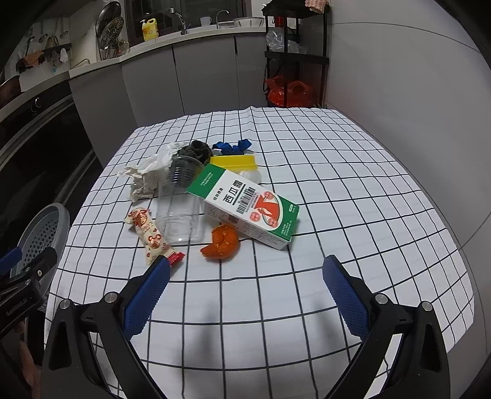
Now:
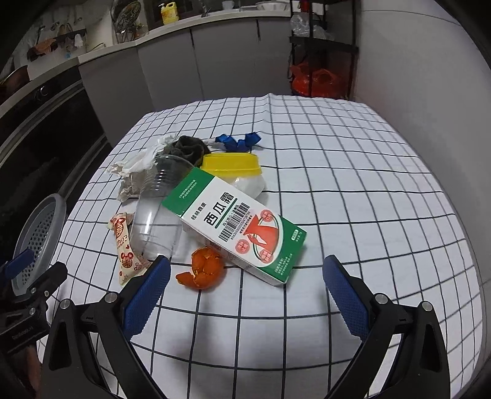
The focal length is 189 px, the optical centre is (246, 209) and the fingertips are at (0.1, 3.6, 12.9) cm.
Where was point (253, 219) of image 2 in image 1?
[259, 198]
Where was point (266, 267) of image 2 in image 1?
[274, 230]
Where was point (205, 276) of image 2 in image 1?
[226, 245]
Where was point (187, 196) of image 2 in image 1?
[207, 184]
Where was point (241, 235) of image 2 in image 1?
[252, 209]
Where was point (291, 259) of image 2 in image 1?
[291, 225]
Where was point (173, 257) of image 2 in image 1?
[192, 239]
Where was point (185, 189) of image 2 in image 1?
[204, 179]
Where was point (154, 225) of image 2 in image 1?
[173, 214]
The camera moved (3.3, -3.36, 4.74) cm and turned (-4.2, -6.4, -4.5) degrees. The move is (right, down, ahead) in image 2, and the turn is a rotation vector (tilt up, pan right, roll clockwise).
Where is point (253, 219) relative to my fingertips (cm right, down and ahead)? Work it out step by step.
In image 1: (259, 198)
Lens distortion: small
With the camera's turn undone = (259, 198) rotated by (4.2, 6.4, 4.5) degrees = (282, 186)
Parallax in y = 186 - 219 = -33 px
Pixels from centre = 186 - 209 = -23 px
Depth = (focal length * move down - pixels from centre * move ahead) / parallax = (189 * (-3.36) - (-23) * 4.74) / (-33) = (-635.04 - (-109.02)) / (-33) = -526.02 / (-33) = 15.9 cm
Right of the camera = (x - centre x) * depth / focal length = (253 - 246) * 15.9 / 189 = 0.6 cm
Down from the camera = (y - centre y) * depth / focal length = (219 - 209) * 15.9 / 189 = 0.8 cm
Offset = (right, down, depth) - fingertips = (0.6, 0.8, 15.9) - (0.1, 3.6, 12.9) = (0.5, -2.8, 3.0) cm
Is that point where the fingertips would close? no
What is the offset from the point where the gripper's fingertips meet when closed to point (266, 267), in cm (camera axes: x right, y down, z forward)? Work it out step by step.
In image 1: (274, 230)
Lens distortion: small
With the camera's turn undone = (274, 230) rotated by (4.2, 6.4, 4.5) degrees = (295, 219)
Parallax in y = 219 - 267 = -48 px
Pixels from centre = 219 - 209 = 10 px
Depth = (focal length * move down - pixels from centre * move ahead) / parallax = (189 * (-3.36) - 10 * 4.74) / (-48) = (-635.04 - 47.4) / (-48) = -682.44 / (-48) = 14.2 cm
Right of the camera = (x - centre x) * depth / focal length = (266 - 246) * 14.2 / 189 = 1.5 cm
Down from the camera = (y - centre y) * depth / focal length = (267 - 209) * 14.2 / 189 = 4.4 cm
Offset = (right, down, depth) - fingertips = (1.5, 4.4, 14.2) - (0.1, 3.6, 12.9) = (1.4, 0.8, 1.3) cm
Is that point where the fingertips would close? maybe
